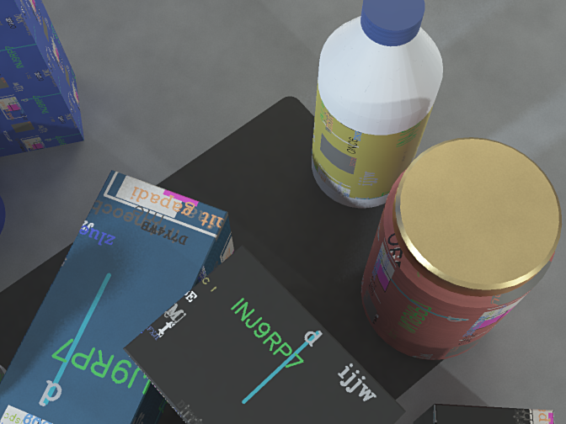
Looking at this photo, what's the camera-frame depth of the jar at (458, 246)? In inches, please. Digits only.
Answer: 14.2
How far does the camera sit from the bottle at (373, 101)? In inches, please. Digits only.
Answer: 16.0
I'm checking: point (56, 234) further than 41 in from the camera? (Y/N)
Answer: N.
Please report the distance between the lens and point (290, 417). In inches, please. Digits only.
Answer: 12.2
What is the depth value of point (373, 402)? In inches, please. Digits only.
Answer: 12.3
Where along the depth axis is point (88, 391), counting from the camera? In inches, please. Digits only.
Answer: 16.2
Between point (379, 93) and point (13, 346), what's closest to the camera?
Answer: point (379, 93)
